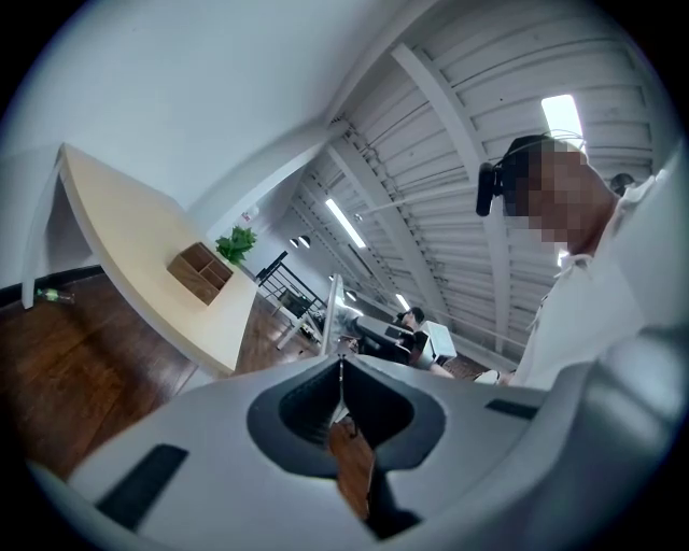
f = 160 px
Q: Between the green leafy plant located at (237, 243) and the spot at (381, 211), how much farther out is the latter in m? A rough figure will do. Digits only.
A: 1.9
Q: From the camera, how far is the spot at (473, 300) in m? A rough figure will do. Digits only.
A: 2.9
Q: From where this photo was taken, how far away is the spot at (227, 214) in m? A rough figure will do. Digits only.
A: 1.5
